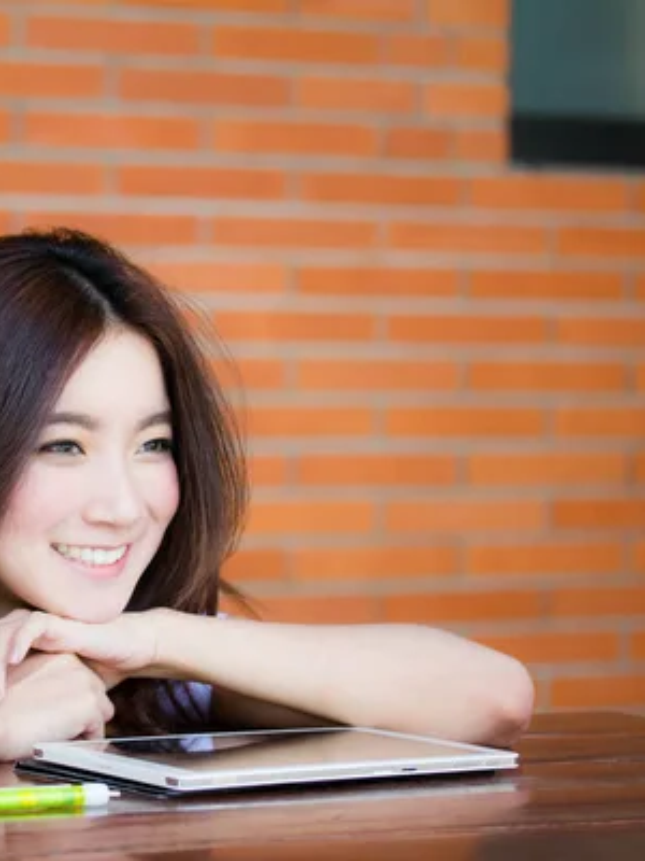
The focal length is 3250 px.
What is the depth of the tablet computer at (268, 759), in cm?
246.1
